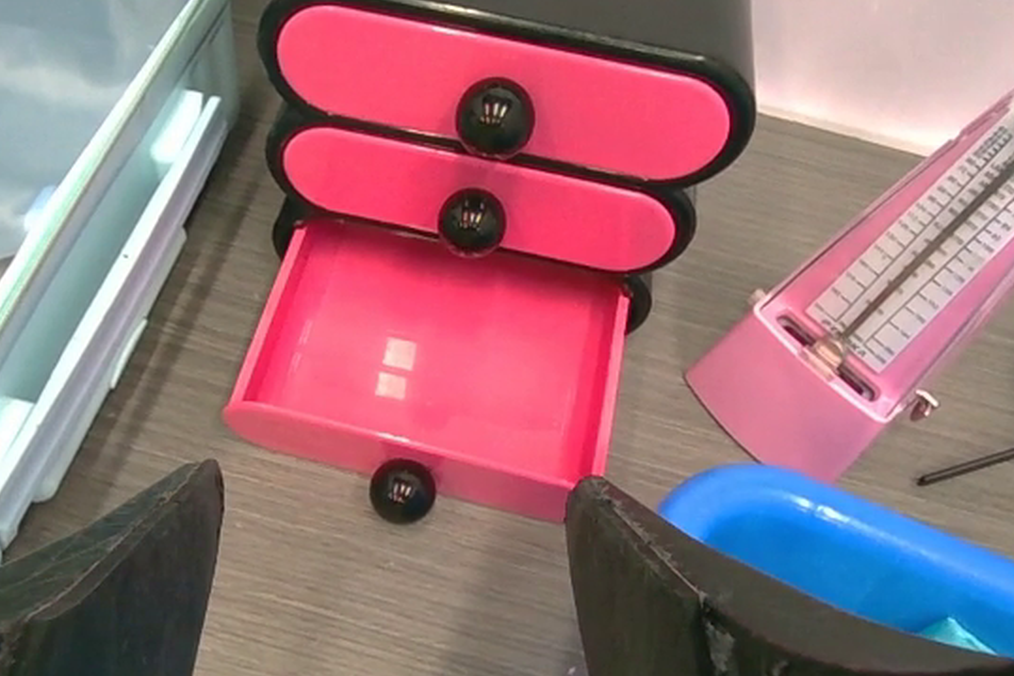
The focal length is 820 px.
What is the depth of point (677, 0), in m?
0.307
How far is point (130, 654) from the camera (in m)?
0.103
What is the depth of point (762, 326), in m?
0.386
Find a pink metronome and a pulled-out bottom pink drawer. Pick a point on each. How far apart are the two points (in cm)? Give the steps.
Pink metronome: at (815, 370), depth: about 37.4 cm
Pulled-out bottom pink drawer: at (432, 358), depth: about 42.2 cm
Offset across the image: about 17.5 cm
Depth offset = 42.2 - 37.4 = 4.8 cm
Distance = sqrt(offset across the image^2 + depth offset^2) = sqrt(17.5^2 + 4.8^2) = 18.1 cm
